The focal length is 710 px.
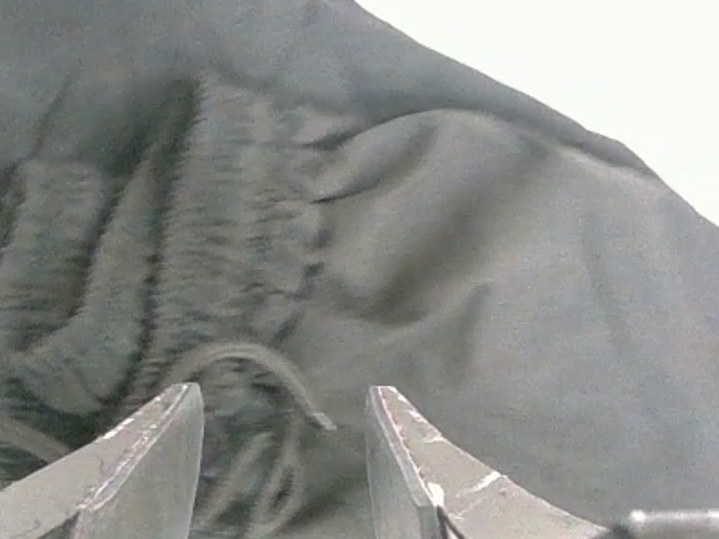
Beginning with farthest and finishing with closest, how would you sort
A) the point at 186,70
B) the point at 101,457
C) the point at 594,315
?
the point at 594,315
the point at 186,70
the point at 101,457

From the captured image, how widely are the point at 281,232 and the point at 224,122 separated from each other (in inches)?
1.49

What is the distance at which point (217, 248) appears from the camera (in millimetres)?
200

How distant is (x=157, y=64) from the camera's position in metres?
0.226

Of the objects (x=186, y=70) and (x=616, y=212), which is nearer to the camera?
(x=186, y=70)

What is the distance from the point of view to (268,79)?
0.798ft

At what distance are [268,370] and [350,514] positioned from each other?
59 mm

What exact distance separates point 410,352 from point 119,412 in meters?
0.098

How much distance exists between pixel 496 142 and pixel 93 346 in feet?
0.529

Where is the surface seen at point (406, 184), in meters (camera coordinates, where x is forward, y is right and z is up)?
(0.245, 0.015, 0.029)

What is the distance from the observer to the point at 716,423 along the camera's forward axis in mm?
316

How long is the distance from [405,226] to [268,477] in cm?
9.4

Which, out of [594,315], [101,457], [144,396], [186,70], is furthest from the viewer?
[594,315]

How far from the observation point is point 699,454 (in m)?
0.311

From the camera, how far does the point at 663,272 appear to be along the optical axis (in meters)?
0.305

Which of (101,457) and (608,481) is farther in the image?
(608,481)

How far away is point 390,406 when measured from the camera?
126mm

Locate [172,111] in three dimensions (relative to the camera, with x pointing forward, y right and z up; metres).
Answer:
(0.224, -0.060, 0.050)

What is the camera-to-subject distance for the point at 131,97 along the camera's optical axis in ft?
0.730

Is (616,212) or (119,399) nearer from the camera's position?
(119,399)

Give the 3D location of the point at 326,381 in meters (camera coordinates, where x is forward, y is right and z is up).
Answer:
(0.222, -0.011, -0.035)

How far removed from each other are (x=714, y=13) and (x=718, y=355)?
0.524 ft

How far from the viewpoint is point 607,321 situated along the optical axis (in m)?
0.284
